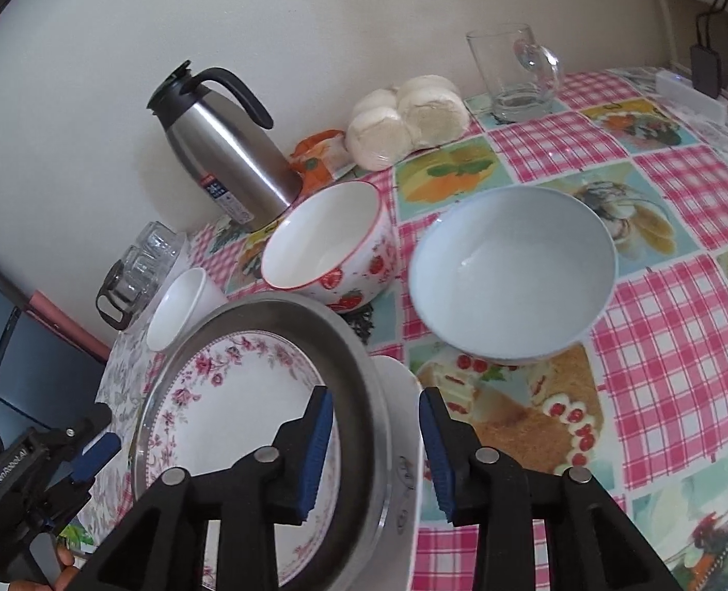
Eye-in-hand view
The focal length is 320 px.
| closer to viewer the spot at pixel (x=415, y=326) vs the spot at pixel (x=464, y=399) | the spot at pixel (x=464, y=399) |
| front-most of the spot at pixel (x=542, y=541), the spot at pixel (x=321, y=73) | the spot at pixel (x=542, y=541) |
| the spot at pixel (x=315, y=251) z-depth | 296 millimeters |
